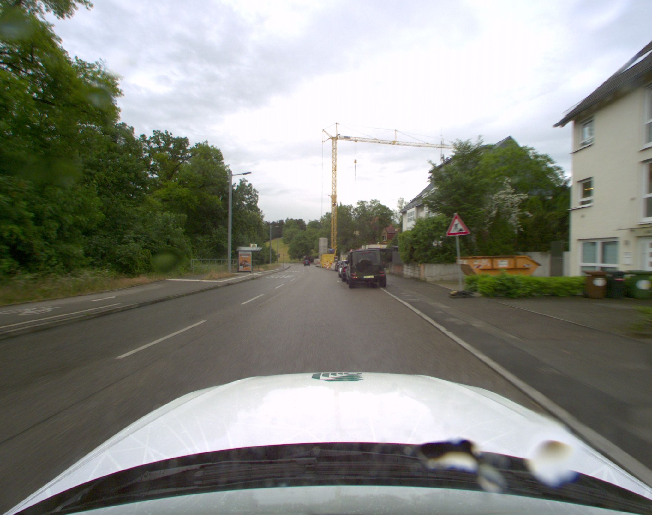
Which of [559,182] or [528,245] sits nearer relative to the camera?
[528,245]

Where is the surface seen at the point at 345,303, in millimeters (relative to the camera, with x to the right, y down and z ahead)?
(694, 1565, 10530)

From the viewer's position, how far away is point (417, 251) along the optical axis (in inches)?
737

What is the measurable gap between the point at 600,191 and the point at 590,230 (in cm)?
174

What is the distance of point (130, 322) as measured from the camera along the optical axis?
26.3 ft

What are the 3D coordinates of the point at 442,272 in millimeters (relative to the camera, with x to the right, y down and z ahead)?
(6983, 892, 18133)

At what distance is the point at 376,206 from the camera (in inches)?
3037

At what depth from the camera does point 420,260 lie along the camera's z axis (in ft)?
64.8

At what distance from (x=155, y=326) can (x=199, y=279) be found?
15.2 m

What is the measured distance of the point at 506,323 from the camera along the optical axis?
629cm

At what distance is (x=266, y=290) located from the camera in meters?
16.2

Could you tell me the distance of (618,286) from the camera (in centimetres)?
975

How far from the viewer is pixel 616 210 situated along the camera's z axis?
41.0 feet

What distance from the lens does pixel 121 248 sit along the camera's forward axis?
19.6m

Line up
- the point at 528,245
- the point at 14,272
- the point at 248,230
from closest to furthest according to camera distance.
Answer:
the point at 14,272 → the point at 528,245 → the point at 248,230

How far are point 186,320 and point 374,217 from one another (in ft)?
235

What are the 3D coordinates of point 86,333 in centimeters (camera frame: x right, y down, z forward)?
(-529, 166, 693)

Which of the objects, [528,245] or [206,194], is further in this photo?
[206,194]

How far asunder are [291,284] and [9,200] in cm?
1277

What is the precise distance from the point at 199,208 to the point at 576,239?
38638mm

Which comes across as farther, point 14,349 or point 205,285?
point 205,285

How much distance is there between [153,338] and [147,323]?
1888mm

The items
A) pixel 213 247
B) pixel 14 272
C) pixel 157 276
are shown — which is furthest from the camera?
pixel 213 247
